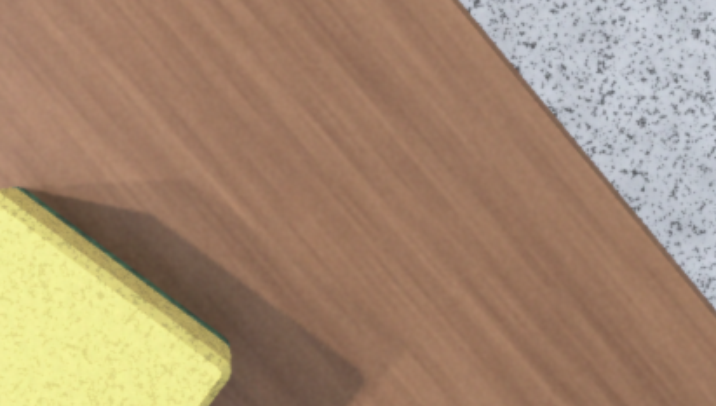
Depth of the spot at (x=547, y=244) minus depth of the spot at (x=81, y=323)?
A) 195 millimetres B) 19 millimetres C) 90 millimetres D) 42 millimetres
D
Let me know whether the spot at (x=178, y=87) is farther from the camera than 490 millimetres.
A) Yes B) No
B
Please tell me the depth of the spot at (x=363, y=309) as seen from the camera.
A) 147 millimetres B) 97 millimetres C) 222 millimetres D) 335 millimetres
C
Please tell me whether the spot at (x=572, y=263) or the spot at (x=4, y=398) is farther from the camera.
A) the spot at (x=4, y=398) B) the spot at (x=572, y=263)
B
